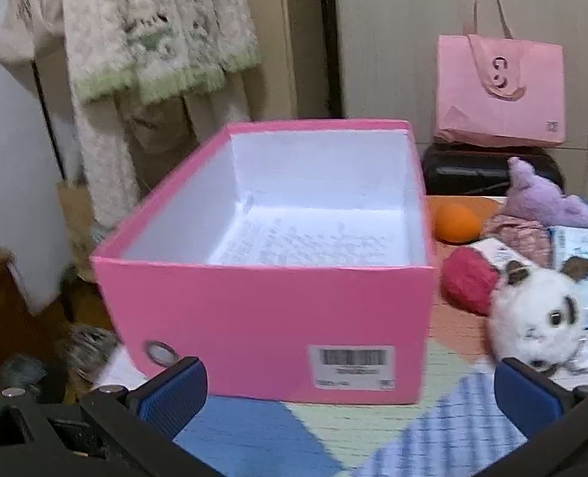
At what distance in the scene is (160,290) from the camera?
25.3 centimetres

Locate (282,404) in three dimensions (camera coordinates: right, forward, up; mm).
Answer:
(-9, 284, -110)

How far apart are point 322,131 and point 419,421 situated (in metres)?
0.320

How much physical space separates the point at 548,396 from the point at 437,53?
1.042m

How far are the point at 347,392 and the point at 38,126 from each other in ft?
4.758

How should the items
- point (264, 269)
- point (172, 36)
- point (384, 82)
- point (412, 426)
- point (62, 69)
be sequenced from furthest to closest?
1. point (62, 69)
2. point (384, 82)
3. point (172, 36)
4. point (412, 426)
5. point (264, 269)

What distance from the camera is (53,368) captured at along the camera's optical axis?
2.841 feet

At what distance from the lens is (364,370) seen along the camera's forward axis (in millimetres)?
257

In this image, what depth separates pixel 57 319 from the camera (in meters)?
1.452

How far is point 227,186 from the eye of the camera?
0.497 m

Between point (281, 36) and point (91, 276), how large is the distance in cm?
98.1

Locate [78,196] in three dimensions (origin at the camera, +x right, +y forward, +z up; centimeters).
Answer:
(-68.3, 130.3, 13.6)

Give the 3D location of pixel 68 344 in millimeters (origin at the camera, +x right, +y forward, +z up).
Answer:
(-718, 1266, -324)

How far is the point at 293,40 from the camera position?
1222 millimetres

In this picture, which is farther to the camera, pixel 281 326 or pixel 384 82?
pixel 384 82

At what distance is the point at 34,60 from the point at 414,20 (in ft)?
3.571

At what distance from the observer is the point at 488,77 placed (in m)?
0.936

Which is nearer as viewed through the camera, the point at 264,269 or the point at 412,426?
the point at 264,269

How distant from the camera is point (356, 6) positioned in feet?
3.341

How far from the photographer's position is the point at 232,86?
124.0 cm

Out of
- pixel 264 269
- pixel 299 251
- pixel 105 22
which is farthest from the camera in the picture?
pixel 105 22

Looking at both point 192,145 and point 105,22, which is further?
point 192,145

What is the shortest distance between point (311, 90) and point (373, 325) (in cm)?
122.9
